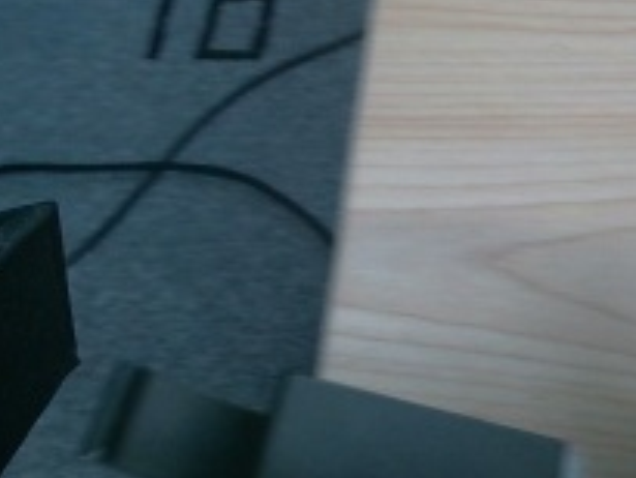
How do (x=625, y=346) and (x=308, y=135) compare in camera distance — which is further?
(x=308, y=135)

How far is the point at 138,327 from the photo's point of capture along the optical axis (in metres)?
0.791

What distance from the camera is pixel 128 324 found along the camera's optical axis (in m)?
0.794

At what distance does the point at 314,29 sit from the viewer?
3.146 ft

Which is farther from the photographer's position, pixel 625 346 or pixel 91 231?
pixel 91 231

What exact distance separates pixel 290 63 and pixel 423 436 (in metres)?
0.886

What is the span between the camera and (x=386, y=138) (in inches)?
5.25

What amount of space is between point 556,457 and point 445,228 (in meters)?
0.043

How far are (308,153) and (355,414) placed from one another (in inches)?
30.63

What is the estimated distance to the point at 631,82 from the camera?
0.434ft

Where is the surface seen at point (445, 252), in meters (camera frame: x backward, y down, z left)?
(-0.120, 0.002, -0.023)

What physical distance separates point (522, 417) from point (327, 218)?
2.365 feet

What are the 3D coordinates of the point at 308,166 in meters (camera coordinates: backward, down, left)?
(-0.862, -0.094, 0.011)

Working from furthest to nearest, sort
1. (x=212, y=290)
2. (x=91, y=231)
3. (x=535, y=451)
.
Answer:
(x=91, y=231), (x=212, y=290), (x=535, y=451)

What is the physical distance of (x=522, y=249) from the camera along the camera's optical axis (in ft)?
0.390

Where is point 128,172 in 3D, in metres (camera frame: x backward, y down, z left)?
(-0.890, -0.088, 0.248)

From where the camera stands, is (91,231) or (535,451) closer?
(535,451)

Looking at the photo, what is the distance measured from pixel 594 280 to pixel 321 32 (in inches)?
35.26

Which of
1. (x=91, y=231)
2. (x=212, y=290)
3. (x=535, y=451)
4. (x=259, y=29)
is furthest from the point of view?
(x=259, y=29)

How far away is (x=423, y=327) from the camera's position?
115mm

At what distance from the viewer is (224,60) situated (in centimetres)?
95.1

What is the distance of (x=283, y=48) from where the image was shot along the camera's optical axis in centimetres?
94.9
